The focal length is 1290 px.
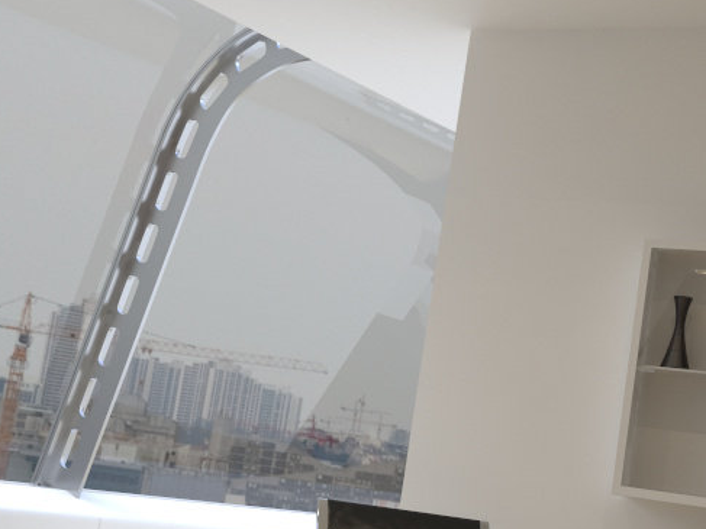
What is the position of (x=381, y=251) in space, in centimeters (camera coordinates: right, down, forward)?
(19, -8, 840)

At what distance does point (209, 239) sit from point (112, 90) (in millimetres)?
1113

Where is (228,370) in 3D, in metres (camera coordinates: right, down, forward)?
(-0.75, 0.64, 7.79)

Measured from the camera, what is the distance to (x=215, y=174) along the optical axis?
7291 mm

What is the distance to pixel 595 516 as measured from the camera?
4.61 m

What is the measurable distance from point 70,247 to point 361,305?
7.39ft

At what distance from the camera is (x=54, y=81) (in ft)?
21.2

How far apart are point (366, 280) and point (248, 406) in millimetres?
1133

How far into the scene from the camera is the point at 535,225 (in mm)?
4970

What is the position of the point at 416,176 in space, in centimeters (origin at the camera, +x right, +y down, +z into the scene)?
(41, -57, 828)

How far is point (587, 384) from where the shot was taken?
473cm

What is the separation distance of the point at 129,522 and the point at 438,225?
9.85 ft

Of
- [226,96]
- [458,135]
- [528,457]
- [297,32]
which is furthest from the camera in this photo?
[226,96]

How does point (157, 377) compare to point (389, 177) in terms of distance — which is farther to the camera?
point (389, 177)

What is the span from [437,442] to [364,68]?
6.36 ft

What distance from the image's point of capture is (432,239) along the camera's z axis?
8709mm

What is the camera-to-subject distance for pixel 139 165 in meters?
6.94

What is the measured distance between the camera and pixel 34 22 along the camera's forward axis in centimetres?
623

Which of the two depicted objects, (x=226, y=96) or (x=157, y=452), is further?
(x=157, y=452)

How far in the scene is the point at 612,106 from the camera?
492cm

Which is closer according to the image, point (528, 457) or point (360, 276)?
point (528, 457)

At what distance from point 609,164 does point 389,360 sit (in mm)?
4083

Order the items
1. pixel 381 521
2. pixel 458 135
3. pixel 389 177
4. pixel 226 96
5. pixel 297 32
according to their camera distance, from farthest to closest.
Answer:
1. pixel 389 177
2. pixel 226 96
3. pixel 297 32
4. pixel 458 135
5. pixel 381 521
